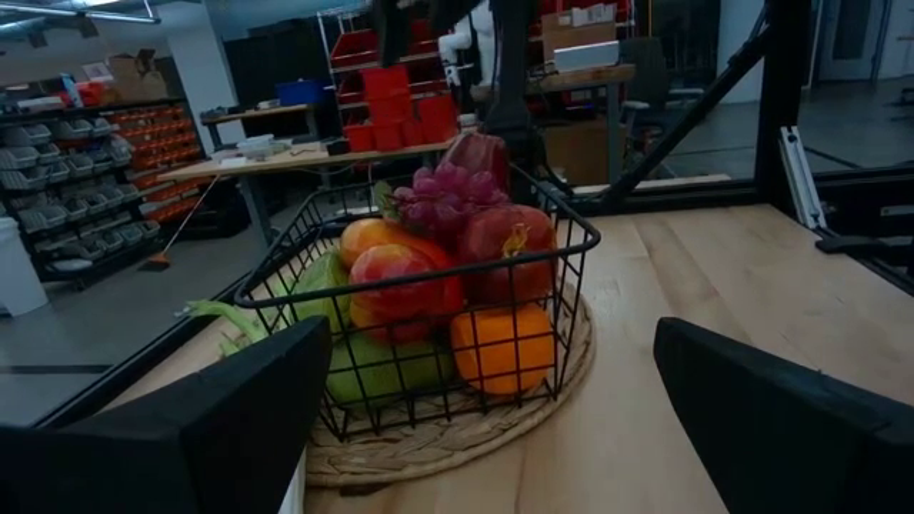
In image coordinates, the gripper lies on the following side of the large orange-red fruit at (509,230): left.
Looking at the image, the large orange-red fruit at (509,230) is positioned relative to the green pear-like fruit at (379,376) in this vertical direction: up.
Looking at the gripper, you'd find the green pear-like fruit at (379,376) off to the left in this shot.
